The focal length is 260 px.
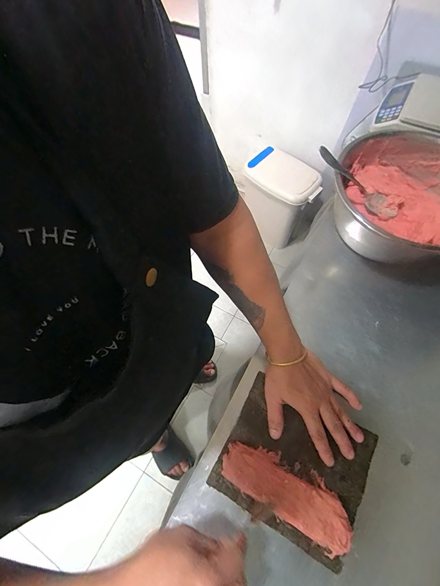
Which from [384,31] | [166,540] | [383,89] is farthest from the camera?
[383,89]

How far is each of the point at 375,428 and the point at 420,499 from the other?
10.4 centimetres

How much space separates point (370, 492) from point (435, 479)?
0.341 feet

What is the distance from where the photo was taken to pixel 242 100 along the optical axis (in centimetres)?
127.9

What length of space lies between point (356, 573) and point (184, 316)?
63.9 centimetres

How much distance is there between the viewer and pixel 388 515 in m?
0.371

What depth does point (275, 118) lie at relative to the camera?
1.277 metres

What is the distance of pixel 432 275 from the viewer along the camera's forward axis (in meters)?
0.539

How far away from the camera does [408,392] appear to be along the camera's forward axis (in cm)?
42.7

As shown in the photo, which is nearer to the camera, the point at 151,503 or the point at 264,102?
the point at 151,503

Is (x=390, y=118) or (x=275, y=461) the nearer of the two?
(x=275, y=461)

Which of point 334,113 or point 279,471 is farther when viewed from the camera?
point 334,113

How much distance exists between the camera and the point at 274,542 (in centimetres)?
35.4

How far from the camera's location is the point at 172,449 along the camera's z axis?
106.3 centimetres

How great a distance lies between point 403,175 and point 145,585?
0.778 meters

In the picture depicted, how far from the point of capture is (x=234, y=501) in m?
0.375

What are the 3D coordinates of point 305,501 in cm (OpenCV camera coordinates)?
(12.0, 29.4, 36.2)

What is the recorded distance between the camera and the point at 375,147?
548mm

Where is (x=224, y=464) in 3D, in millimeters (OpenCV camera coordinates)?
(7, 259, 389)

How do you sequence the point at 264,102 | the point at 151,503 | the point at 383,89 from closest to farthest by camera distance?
the point at 383,89 < the point at 151,503 < the point at 264,102

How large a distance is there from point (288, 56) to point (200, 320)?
1164 millimetres

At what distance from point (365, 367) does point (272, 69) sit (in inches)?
51.75

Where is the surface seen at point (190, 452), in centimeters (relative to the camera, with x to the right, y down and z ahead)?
(-12.7, 67.8, 109.3)
